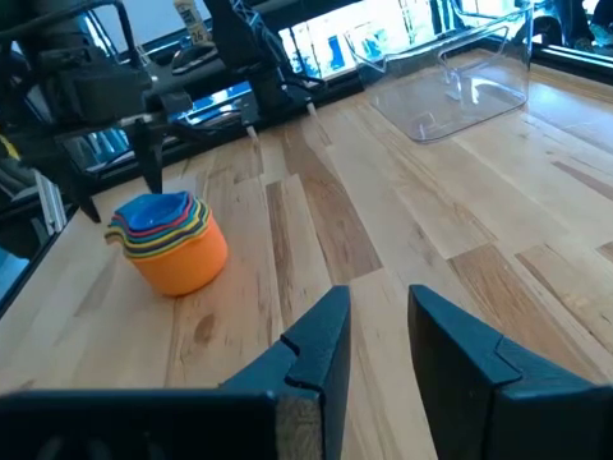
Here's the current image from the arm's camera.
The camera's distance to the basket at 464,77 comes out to 44 centimetres.
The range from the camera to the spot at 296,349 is 7 centimetres.
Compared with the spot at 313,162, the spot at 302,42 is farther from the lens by 51 centimetres.
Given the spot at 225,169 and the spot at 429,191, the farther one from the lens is the spot at 225,169.
